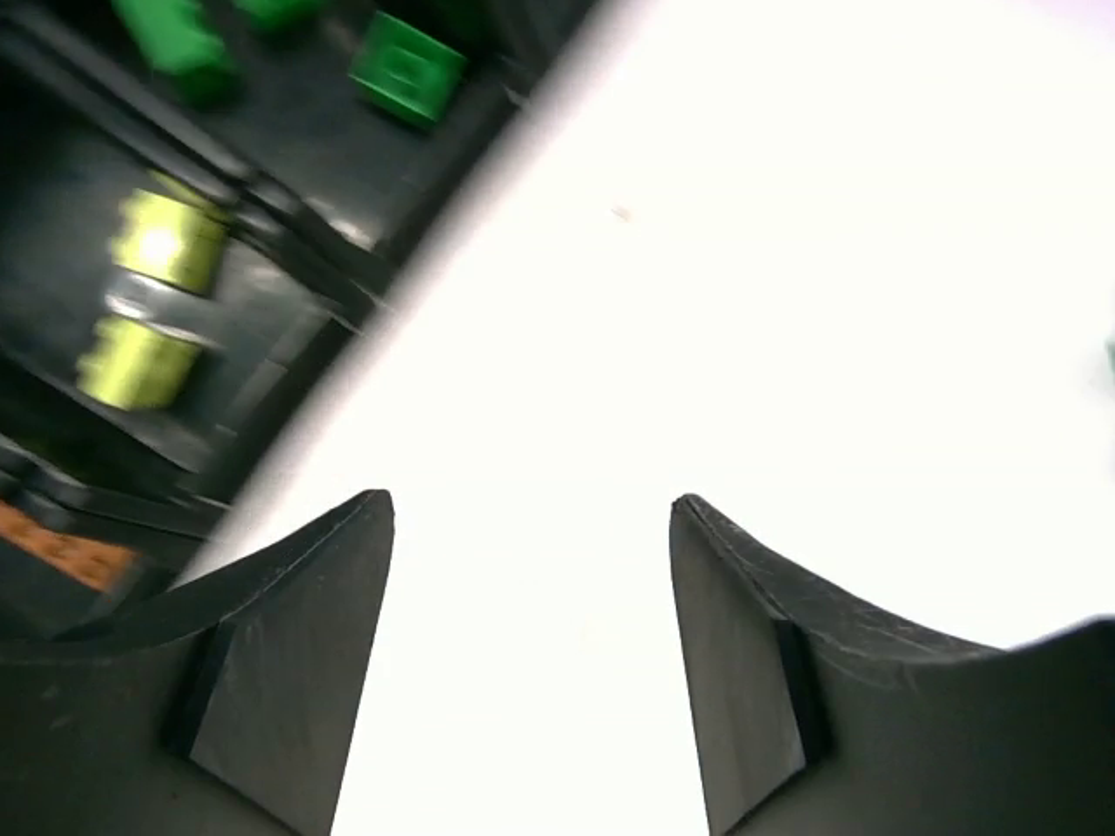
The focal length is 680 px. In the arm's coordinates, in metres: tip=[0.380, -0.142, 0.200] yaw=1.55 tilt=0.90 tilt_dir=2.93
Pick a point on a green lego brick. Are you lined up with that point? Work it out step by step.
Green lego brick: at (408, 70)
Where the gripper would land if lowered vertically: (454, 461)
Error right in the image ≈ -0.023 m
Error up in the image ≈ 0.169 m
Image right, in the arm's axes = (cos(yaw), sin(yaw)) = (cos(1.55), sin(1.55)) = (0.021, 1.000)
Image up, in the arm's axes = (-sin(yaw), cos(yaw)) = (-1.000, 0.021)
Move = error right · image right + error up · image up = -0.023 · (0.021, 1.000) + 0.169 · (-1.000, 0.021) = (-0.169, -0.019) m
Target = tip + move = (0.380, -0.142) + (-0.169, -0.019) = (0.211, -0.161) m
Length of the move = √((-0.169)² + (-0.019)²) = 0.170 m
Lined up (within 0.02 m)? 0.170 ≥ 0.02, so no
